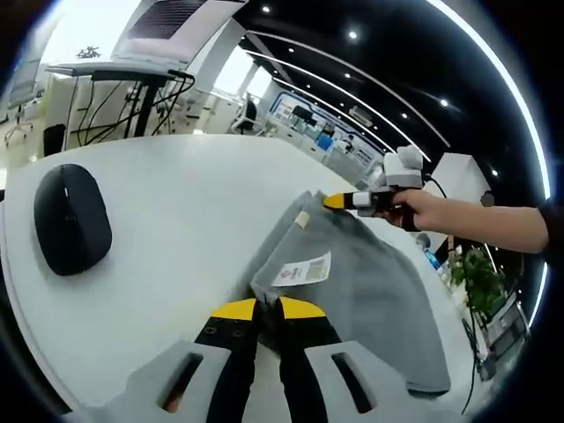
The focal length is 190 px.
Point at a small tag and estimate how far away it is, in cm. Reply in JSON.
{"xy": [303, 219], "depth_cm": 25.6}
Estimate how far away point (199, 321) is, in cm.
9.7
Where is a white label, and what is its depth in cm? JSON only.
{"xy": [302, 270], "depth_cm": 14.5}
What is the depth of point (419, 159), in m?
0.23
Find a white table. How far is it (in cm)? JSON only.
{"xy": [194, 211], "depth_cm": 17.6}
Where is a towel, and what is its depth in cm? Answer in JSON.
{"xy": [370, 282], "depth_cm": 21.4}
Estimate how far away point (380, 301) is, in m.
0.19
